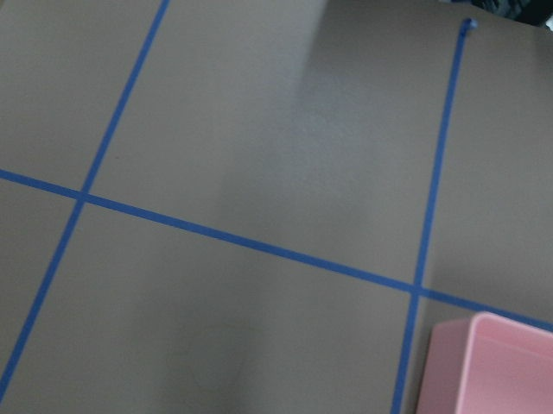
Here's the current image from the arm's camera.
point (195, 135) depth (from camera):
49.6 centimeters
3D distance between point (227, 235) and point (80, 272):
16.9 centimeters
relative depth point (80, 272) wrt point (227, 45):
-8.2 centimeters
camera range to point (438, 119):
51.3 centimeters
